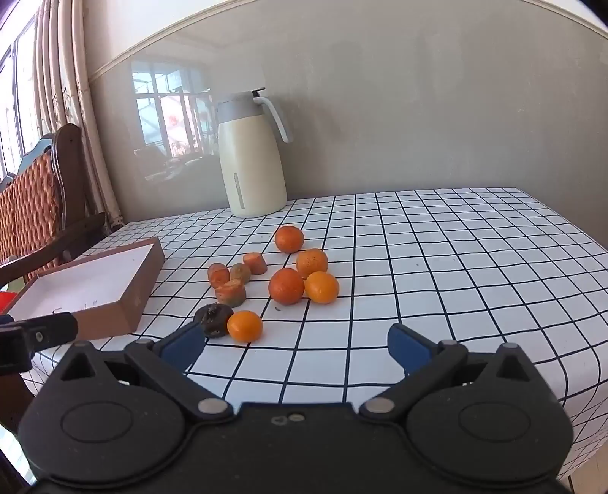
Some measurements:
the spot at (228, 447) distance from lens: 4.4 centimetres
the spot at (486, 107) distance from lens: 49.6 centimetres
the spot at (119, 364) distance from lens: 7.2 centimetres
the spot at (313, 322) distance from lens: 27.4 centimetres
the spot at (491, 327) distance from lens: 21.2 centimetres
